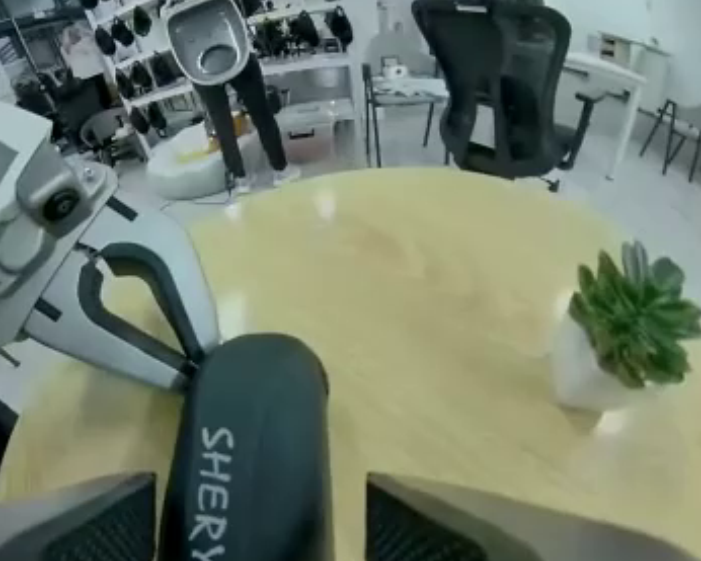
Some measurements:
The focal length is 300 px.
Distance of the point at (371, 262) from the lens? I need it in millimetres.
247 millimetres
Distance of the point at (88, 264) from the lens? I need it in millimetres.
113 millimetres
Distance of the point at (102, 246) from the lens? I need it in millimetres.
116 millimetres
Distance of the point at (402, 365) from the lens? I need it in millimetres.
182 millimetres
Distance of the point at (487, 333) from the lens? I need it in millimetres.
199 millimetres
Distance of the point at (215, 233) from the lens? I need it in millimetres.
283 millimetres
